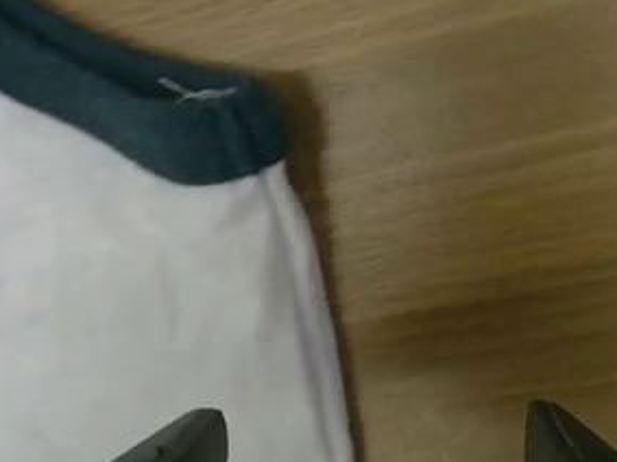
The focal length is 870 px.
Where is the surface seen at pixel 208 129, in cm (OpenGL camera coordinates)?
(-1.8, 1.9, -16.8)

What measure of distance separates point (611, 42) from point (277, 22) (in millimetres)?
67

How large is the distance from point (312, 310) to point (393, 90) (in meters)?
0.05

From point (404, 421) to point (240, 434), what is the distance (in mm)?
38

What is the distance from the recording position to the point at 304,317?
188 millimetres

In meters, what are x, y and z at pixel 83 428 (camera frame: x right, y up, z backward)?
(-0.053, -0.047, -0.209)

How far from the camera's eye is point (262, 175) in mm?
184

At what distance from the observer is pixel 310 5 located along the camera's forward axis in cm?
17.9

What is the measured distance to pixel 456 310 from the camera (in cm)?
17.9

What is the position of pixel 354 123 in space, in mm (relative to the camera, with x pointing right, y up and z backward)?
(10, 22, -180)

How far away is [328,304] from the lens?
188mm

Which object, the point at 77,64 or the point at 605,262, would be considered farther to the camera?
the point at 77,64

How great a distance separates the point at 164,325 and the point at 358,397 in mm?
47

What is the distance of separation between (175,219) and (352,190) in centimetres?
4.0

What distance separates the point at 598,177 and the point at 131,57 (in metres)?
0.10

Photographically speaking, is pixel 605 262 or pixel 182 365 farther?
pixel 182 365

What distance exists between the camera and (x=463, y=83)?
173 mm

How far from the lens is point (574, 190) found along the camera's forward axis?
6.65 inches

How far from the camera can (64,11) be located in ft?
0.64

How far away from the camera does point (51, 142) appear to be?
0.657 ft

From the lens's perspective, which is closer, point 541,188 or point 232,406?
point 541,188
